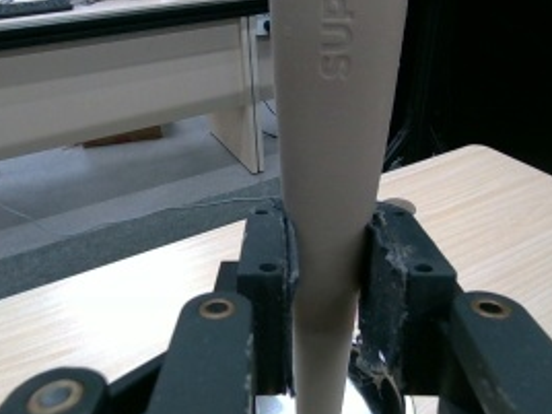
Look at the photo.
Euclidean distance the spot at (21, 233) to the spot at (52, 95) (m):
0.60
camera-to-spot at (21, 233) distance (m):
1.82
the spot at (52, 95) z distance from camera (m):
1.58
